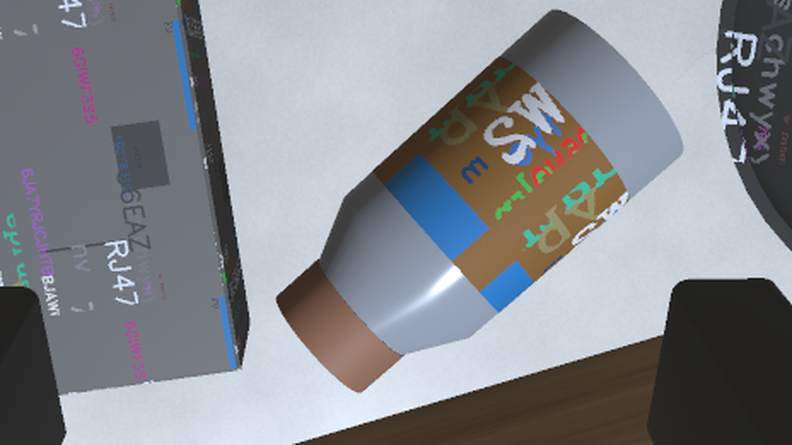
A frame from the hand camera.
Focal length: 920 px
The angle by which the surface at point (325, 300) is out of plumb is 52 degrees.
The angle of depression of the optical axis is 79 degrees.
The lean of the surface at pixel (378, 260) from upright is 53 degrees.
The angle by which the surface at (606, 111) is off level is 5 degrees.
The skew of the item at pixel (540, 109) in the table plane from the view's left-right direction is 41 degrees.
